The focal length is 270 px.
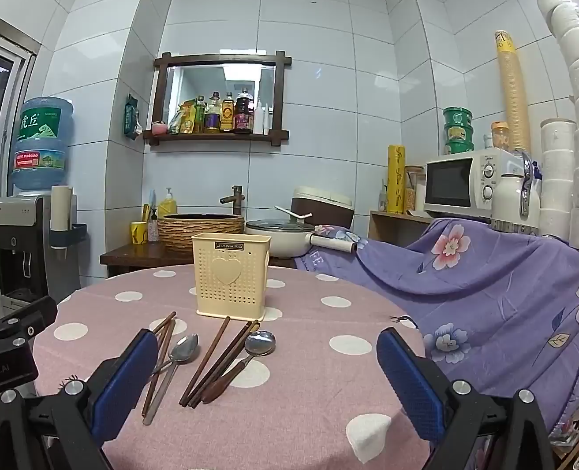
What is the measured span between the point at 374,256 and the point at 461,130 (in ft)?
2.28

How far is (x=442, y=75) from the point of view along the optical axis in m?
1.10

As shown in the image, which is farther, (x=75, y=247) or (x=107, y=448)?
(x=75, y=247)

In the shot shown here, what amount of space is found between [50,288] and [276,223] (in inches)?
38.29

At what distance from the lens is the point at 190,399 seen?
25.5 cm

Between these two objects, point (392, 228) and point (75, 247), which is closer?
point (75, 247)

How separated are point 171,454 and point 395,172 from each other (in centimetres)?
142.7

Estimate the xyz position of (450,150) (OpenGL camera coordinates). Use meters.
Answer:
(0.714, 0.377, -1.009)

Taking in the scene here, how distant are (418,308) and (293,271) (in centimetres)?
41.7

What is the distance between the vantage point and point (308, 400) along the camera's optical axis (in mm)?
278

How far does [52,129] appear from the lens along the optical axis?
2.265 feet

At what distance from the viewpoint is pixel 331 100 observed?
1407 mm

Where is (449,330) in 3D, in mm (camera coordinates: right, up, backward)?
(416, -236, -579)

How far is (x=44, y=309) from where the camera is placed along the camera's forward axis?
113 mm

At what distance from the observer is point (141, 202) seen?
1317 mm

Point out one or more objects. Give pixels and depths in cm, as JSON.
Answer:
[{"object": "microwave", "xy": [464, 183], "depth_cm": 86.5}, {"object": "pot", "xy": [278, 233], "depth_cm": 99.4}, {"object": "round pink polka-dot table", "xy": [310, 407], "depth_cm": 26.4}, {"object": "purple floral cloth", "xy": [486, 284], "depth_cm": 58.0}, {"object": "steel spoon", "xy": [182, 349], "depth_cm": 33.1}, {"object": "cream perforated utensil holder", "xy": [231, 279], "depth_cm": 48.0}]

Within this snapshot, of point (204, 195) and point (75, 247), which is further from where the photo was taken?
point (204, 195)

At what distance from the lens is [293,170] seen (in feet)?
4.69
